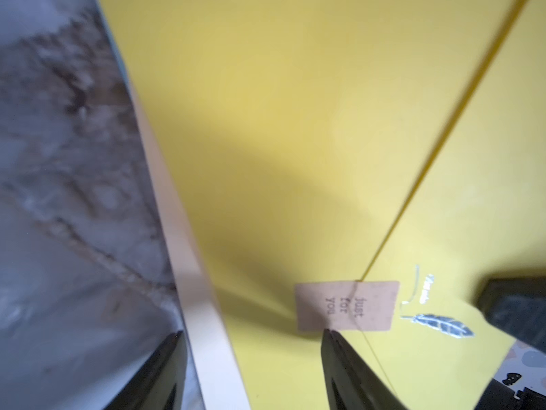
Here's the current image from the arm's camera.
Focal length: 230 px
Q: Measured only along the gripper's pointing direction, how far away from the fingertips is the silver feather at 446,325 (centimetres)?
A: In the gripper's forward direction, the gap from the tips to the silver feather at 446,325 measures 1 centimetre.
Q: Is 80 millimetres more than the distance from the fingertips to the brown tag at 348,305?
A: Yep
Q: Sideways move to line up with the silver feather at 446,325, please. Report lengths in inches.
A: Measured left/right from the fingertips, the silver feather at 446,325 sits 3 inches to the right.
